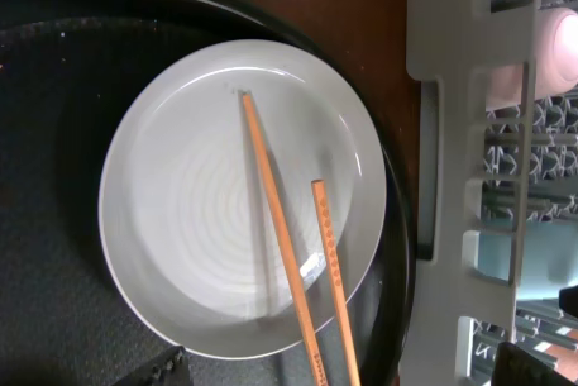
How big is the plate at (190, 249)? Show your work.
Real span ≈ 18.1 cm
Edge pixels: (242, 41), (242, 357)
Apparent span = 357 − 41 = 316 px
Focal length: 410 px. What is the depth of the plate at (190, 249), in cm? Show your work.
Distance from the camera = focal length × real span / apparent span = 410 × 18.1 / 316 = 23.5 cm
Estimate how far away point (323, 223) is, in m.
0.259
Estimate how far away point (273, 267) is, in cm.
27.3
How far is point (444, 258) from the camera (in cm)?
33.4
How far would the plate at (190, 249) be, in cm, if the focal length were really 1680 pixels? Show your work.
Distance from the camera = focal length × real span / apparent span = 1680 × 18.1 / 316 = 96.2 cm
